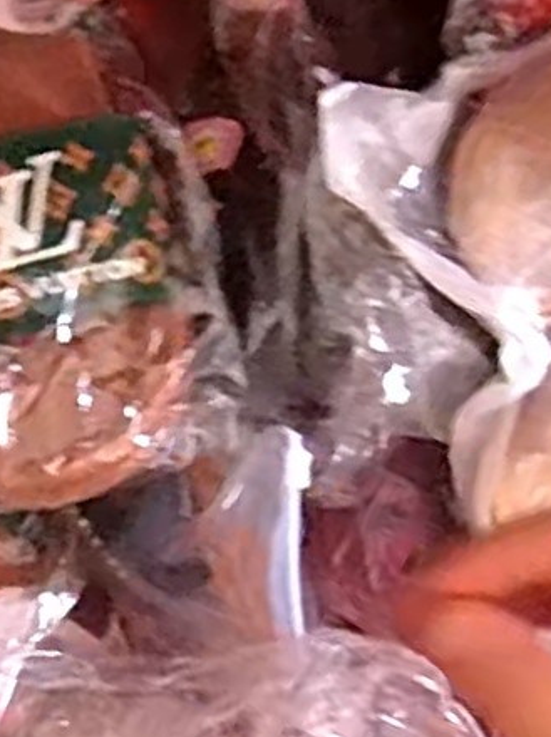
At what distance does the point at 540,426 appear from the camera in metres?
0.402

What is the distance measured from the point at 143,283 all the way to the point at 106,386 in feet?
0.130

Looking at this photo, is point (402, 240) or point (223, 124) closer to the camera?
point (402, 240)

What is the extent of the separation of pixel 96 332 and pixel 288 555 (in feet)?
0.319

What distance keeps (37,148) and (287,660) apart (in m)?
0.190

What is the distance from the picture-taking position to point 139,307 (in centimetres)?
37.3

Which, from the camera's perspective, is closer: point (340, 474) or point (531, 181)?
point (531, 181)

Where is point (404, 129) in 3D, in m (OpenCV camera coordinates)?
(0.042, -0.079, 0.393)

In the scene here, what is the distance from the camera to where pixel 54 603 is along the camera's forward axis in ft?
1.265

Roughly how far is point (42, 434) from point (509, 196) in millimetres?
177

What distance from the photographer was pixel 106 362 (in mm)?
360

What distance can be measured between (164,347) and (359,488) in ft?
0.361

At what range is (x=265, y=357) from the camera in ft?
1.282

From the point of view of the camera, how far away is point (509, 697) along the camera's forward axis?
10.28 inches

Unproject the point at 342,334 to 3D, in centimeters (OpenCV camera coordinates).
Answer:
(2.1, -1.0, 36.7)

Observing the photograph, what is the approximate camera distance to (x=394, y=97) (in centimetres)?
39.4

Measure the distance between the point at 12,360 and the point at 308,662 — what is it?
140mm

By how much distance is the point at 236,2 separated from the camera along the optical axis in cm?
44.3

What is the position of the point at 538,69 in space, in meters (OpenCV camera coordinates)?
(0.092, -0.105, 0.424)

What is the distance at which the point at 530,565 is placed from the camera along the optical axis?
0.856ft

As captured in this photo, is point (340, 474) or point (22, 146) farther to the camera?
point (340, 474)
